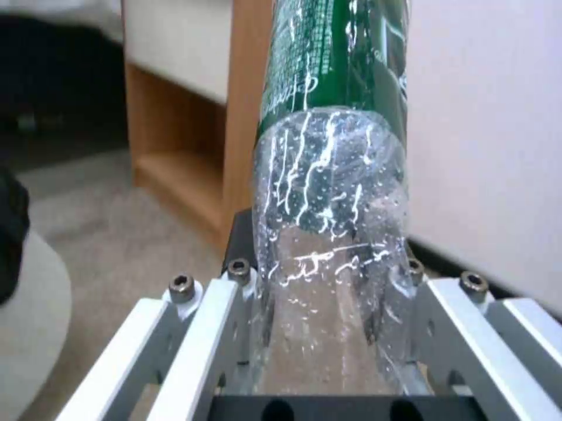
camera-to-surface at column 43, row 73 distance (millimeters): 671
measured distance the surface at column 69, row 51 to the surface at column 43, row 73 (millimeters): 70
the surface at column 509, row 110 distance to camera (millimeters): 578
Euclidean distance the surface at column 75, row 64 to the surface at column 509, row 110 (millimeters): 1005
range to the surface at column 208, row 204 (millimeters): 670
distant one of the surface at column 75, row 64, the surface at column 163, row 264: surface at column 75, row 64
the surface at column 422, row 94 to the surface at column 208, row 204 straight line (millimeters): 539
